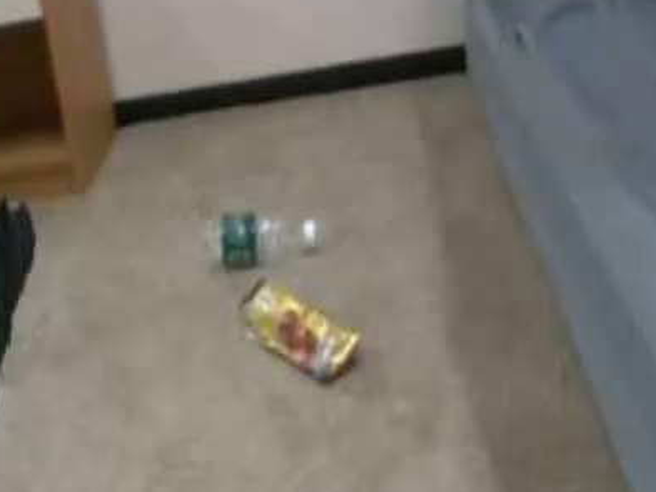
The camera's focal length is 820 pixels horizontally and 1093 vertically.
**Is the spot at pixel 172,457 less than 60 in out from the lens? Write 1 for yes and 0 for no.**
1

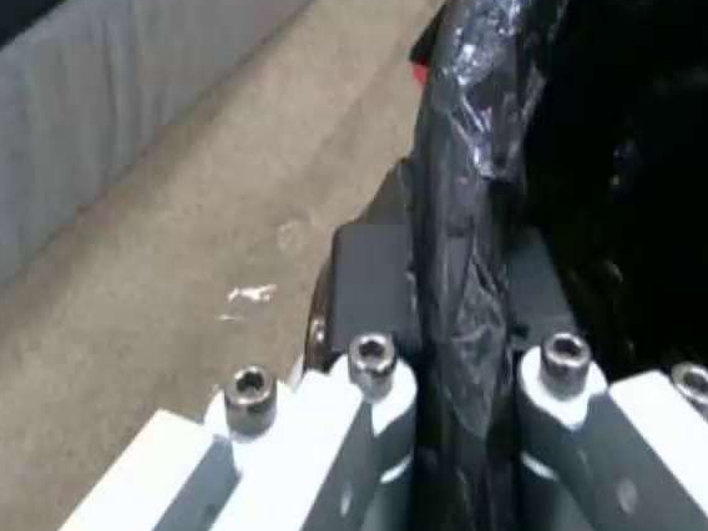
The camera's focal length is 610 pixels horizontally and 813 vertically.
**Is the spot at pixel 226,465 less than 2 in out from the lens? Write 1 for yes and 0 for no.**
0

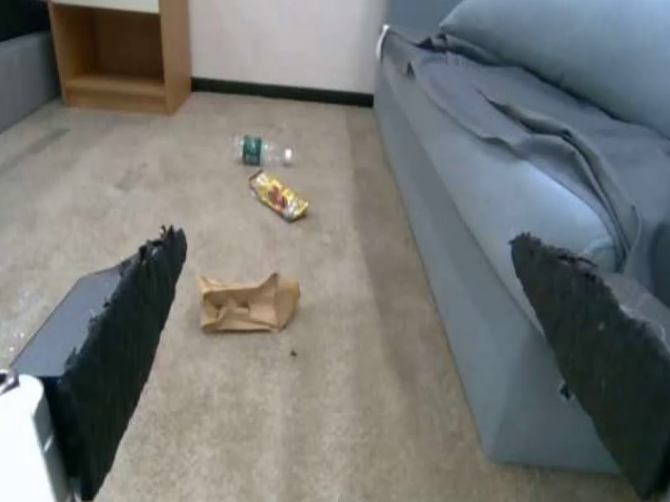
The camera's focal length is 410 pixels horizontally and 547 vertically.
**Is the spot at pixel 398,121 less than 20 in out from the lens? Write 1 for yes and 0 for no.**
0

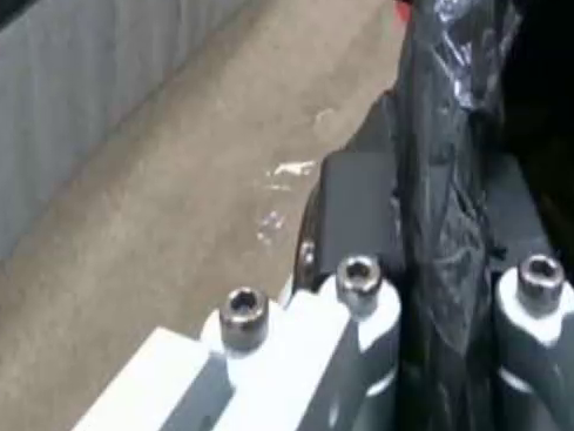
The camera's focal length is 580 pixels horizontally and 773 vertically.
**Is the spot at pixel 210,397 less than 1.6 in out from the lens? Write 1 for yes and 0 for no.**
0

